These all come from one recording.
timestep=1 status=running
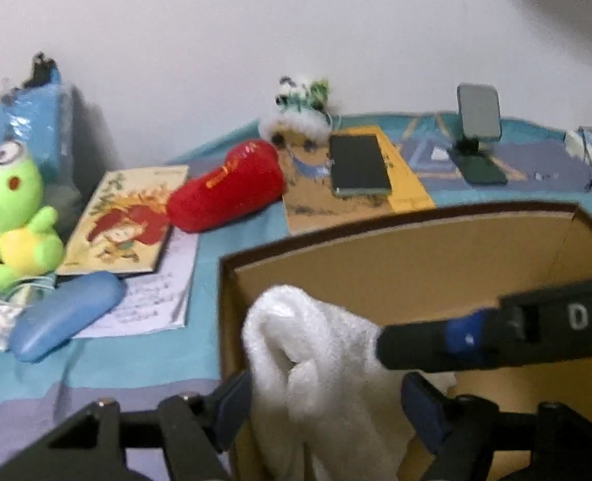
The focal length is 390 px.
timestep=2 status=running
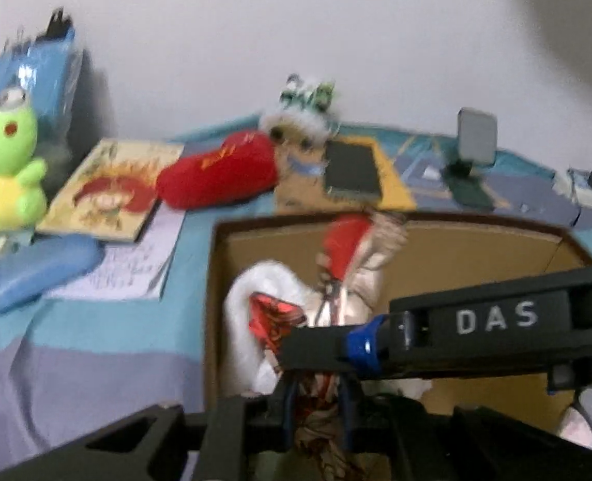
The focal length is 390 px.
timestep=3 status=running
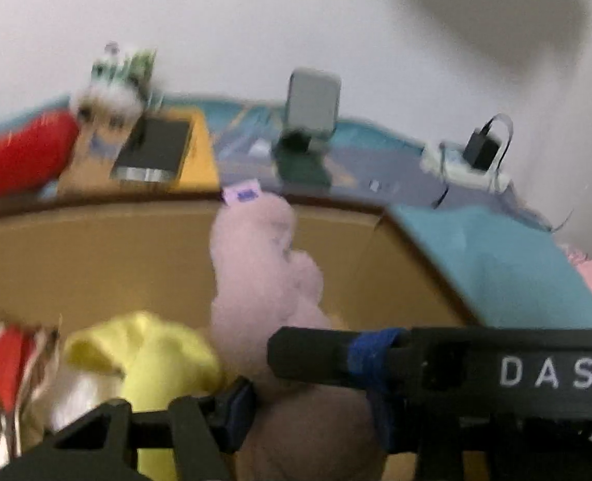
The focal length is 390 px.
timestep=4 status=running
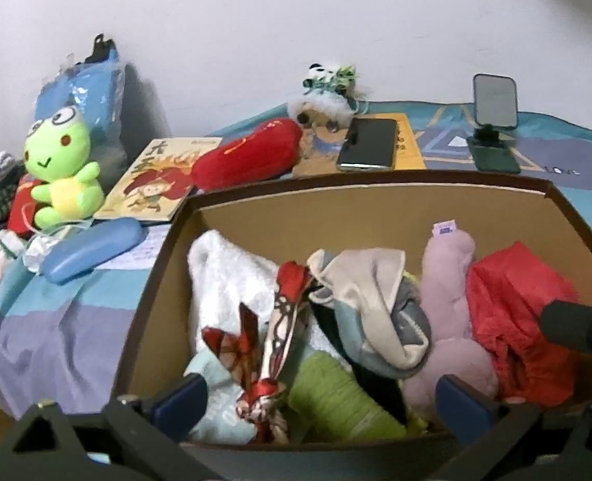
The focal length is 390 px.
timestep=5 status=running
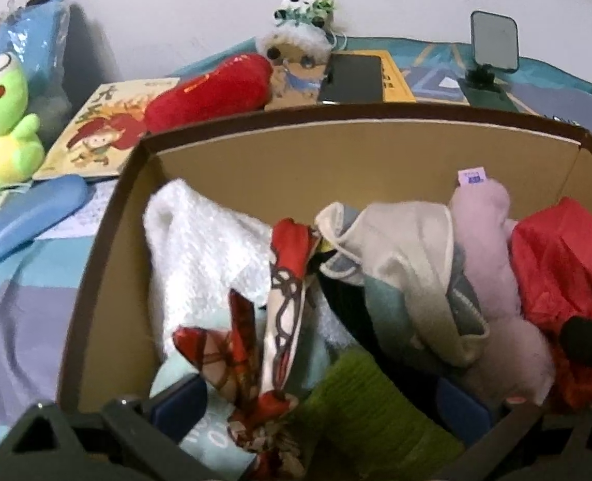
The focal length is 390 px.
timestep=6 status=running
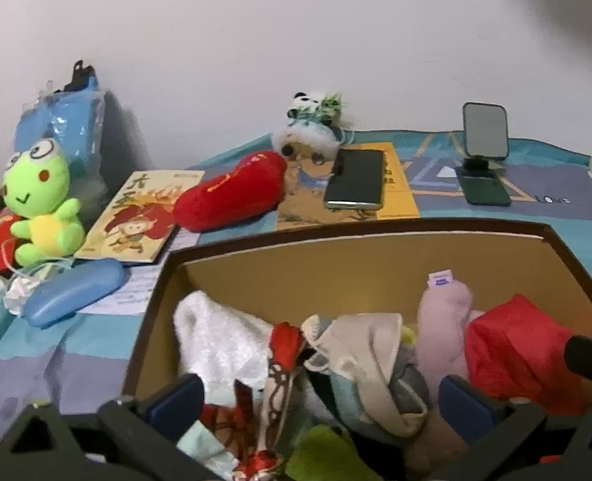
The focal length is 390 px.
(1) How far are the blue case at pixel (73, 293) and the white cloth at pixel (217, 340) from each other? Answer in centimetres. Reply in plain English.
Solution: The blue case at pixel (73, 293) and the white cloth at pixel (217, 340) sit about 28.4 cm from each other.
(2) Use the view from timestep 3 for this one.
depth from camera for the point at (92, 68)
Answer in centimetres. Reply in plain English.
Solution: The scene depth at the point at (92, 68) is 39.8 cm.
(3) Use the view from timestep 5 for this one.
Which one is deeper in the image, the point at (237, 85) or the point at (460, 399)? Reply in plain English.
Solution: Given the point at (460, 399) and the point at (237, 85), the farther one from the lens is the point at (237, 85).
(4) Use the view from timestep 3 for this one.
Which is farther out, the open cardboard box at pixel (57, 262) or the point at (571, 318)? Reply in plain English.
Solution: Between the open cardboard box at pixel (57, 262) and the point at (571, 318), the more distant from the lens is the point at (571, 318).
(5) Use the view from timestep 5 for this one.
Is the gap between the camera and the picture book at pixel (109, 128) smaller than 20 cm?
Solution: no
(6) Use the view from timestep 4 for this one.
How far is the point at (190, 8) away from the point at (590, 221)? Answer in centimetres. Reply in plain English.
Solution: The distance separating the point at (190, 8) and the point at (590, 221) is roughly 67.3 cm.
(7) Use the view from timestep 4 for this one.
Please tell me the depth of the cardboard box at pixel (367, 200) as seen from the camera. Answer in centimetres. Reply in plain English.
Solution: Along the camera's viewing axis, the cardboard box at pixel (367, 200) is 30.8 cm out.
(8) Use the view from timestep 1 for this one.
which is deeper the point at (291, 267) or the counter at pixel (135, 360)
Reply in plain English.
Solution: Of the point at (291, 267) and the counter at pixel (135, 360), the one with the larger depth is the counter at pixel (135, 360).
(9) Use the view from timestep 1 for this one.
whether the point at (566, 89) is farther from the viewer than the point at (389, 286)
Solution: yes
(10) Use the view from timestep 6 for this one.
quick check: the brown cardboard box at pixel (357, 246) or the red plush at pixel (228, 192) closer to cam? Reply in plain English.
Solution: In the comparison between the brown cardboard box at pixel (357, 246) and the red plush at pixel (228, 192), the closer to the camera is the brown cardboard box.
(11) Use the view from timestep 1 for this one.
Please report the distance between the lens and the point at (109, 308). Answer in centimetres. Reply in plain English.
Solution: The depth of the point at (109, 308) is 37.1 cm.
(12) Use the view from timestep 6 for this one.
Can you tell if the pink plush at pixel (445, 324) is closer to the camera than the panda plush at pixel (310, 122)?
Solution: yes
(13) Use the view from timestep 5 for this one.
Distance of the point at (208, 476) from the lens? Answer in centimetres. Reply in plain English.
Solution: From where the picture was taken, the point at (208, 476) is about 5.9 cm away.
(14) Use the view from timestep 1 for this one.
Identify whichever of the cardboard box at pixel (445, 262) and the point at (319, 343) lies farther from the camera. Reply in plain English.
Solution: Of the cardboard box at pixel (445, 262) and the point at (319, 343), the more remote from the camera is the cardboard box at pixel (445, 262).
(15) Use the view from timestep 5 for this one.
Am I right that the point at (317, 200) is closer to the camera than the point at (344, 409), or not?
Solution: no
